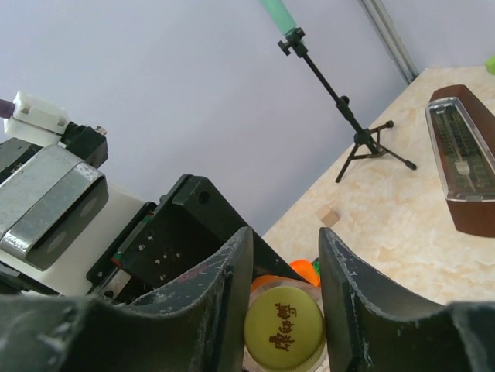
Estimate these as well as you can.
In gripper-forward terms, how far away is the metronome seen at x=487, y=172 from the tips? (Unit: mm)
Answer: That'd be 184 mm.
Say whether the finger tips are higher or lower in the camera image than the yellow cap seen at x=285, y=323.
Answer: The finger tips are higher in the camera image.
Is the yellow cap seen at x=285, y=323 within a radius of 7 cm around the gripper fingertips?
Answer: yes
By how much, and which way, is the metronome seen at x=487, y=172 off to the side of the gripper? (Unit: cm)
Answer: About 22.9 cm right.
